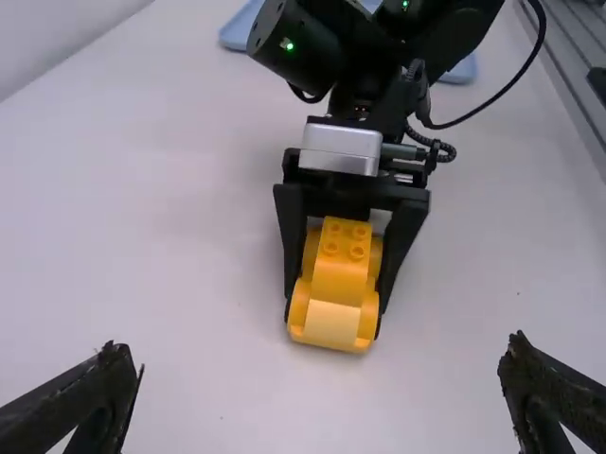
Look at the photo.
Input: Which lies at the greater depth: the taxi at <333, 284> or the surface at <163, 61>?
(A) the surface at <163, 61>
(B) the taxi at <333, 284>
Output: (A)
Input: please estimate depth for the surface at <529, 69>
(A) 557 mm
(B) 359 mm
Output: (A)
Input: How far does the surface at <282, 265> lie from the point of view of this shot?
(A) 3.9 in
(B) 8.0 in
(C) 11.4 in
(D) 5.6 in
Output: (C)
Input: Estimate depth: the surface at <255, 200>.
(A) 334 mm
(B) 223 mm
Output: (A)
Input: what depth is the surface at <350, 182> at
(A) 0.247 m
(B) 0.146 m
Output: (A)
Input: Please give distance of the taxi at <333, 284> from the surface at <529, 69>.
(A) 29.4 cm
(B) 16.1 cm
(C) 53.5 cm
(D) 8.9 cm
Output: (C)
